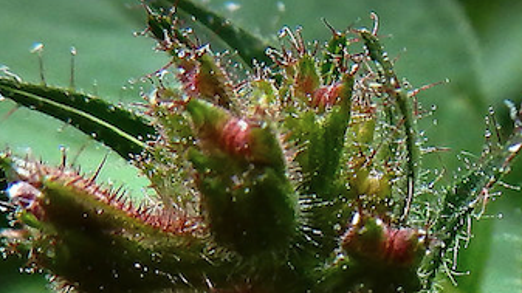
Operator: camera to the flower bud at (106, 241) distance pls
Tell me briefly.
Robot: 0.088 metres.
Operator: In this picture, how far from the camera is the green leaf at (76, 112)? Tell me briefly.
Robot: 0.089 metres from the camera.
